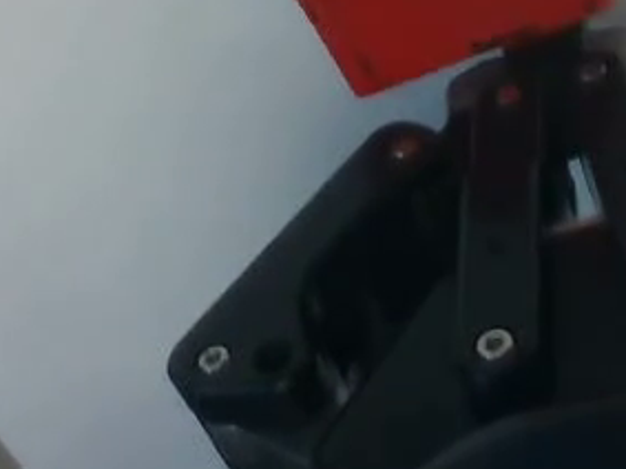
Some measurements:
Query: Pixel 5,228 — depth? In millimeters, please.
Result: 360 mm
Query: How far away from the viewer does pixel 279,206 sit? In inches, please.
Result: 13.0 in
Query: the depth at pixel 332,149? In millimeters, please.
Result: 313 mm
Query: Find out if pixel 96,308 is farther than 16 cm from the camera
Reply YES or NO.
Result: YES
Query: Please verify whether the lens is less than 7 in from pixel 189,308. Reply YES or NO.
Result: NO
